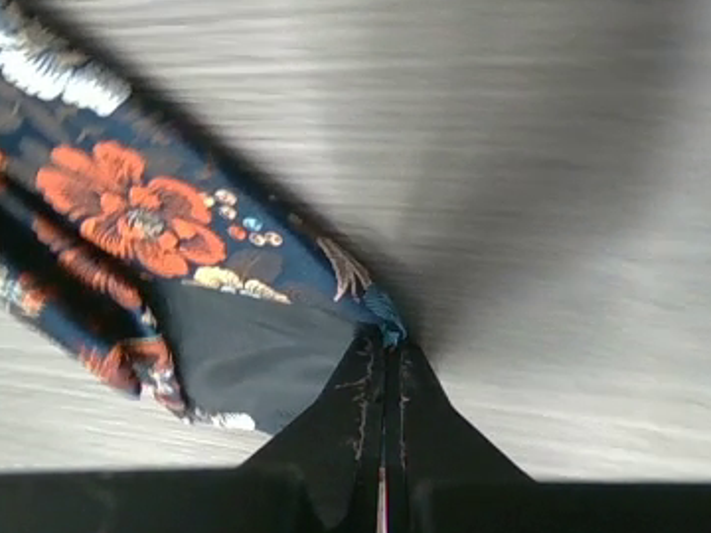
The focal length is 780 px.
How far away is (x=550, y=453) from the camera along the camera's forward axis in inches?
6.46

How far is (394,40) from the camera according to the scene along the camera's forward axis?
10.3 cm

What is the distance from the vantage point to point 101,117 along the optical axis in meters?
0.13

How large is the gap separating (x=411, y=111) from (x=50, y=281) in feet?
0.28

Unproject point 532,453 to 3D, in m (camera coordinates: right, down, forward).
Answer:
(0.039, 0.041, 0.166)

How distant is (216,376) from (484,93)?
0.09 metres

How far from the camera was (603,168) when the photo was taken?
10.6cm

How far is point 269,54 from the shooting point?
0.11 m

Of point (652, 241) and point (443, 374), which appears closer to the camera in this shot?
point (652, 241)

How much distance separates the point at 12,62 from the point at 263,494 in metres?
0.11

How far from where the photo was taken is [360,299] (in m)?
0.14

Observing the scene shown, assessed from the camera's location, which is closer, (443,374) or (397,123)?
(397,123)

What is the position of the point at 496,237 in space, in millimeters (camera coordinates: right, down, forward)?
(23, -5, 123)

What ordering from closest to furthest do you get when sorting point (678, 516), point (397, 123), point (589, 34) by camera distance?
1. point (678, 516)
2. point (589, 34)
3. point (397, 123)

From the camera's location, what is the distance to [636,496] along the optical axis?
0.03m

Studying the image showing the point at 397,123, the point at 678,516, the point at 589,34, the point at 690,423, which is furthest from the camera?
the point at 690,423

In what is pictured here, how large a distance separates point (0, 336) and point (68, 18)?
0.12m

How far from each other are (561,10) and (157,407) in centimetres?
15.8

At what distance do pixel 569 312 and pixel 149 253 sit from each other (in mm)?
77

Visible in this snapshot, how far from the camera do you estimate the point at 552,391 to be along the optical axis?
148 millimetres

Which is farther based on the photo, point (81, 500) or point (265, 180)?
point (265, 180)

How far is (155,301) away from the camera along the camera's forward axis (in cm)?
15.6

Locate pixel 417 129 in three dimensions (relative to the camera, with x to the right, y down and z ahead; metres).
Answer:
(0.009, -0.020, 0.112)
